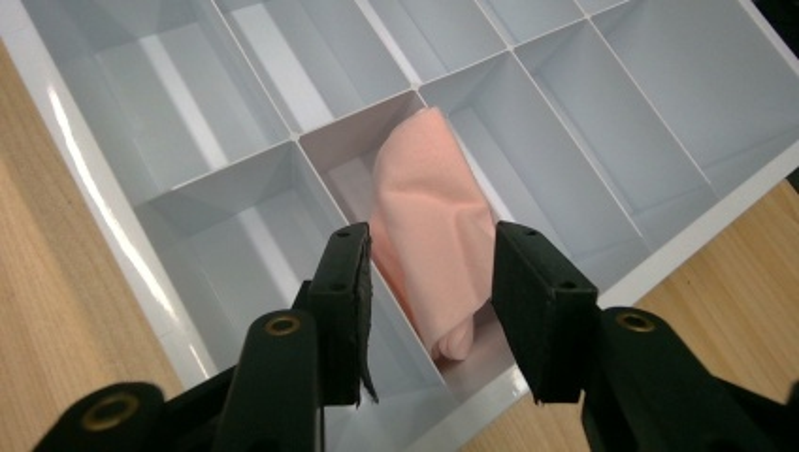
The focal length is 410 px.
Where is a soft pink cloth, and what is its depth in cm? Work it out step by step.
Position in the image: (430, 221)
Edge pixels: (386, 140), (472, 318)
Size in the image = sqrt((472 - 386)^2 + (318 - 140)^2) = 198 px
Real size: about 8.3 cm
Distance = focal length * real size / size in the image = 410 * 8.3 / 198 = 17.2 cm
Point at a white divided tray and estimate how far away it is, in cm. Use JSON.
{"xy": [617, 102], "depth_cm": 23.0}
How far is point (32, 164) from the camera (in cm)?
18.7
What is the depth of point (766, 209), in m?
0.28
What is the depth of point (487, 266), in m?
0.16
